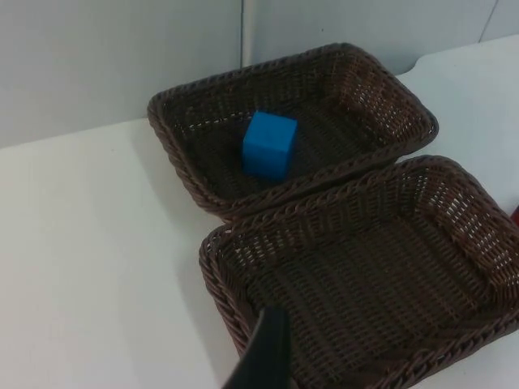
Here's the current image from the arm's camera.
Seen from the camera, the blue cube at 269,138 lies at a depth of 53.0 centimeters.
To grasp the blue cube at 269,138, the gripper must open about 5.3 centimeters.
